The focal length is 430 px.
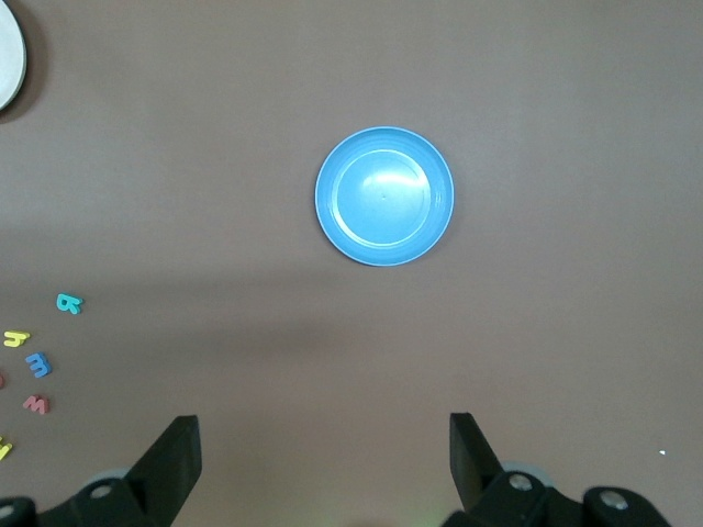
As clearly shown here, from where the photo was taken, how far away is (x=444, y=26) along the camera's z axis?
23.39 inches

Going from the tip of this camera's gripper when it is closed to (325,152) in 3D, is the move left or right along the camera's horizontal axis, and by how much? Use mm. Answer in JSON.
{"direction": "left", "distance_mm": 31}

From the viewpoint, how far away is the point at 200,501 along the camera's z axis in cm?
70.3

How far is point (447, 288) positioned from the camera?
2.110 ft

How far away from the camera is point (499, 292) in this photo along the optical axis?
0.642 meters

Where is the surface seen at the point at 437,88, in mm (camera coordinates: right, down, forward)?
(120, -253, 605)

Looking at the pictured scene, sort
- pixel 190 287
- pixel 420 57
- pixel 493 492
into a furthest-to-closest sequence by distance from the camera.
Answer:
pixel 190 287 → pixel 420 57 → pixel 493 492

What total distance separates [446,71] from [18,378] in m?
0.816

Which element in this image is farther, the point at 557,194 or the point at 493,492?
the point at 557,194

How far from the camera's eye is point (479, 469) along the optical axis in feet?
0.374

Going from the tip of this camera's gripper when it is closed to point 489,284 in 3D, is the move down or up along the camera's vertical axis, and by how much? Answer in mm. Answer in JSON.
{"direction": "up", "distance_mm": 30}

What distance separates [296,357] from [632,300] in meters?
0.521

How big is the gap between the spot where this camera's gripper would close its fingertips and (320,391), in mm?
528

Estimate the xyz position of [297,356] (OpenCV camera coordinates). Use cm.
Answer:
(-8.9, 14.2, 66.3)

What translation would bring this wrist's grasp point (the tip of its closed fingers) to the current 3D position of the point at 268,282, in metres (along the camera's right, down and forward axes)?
(-0.119, -0.033, 0.485)

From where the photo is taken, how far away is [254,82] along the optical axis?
610mm

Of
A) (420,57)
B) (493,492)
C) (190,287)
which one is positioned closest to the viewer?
(493,492)

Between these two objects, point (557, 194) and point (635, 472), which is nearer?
point (557, 194)

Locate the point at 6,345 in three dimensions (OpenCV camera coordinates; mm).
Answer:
(-549, 126, 664)

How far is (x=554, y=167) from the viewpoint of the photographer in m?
0.615

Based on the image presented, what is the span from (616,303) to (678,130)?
26.3cm

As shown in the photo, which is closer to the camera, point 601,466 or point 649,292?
point 649,292

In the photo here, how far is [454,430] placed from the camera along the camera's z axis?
0.149 metres

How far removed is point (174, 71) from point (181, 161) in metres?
0.128

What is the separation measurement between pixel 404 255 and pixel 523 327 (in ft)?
0.716

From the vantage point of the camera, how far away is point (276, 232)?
638mm

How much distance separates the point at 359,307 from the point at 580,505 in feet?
1.808
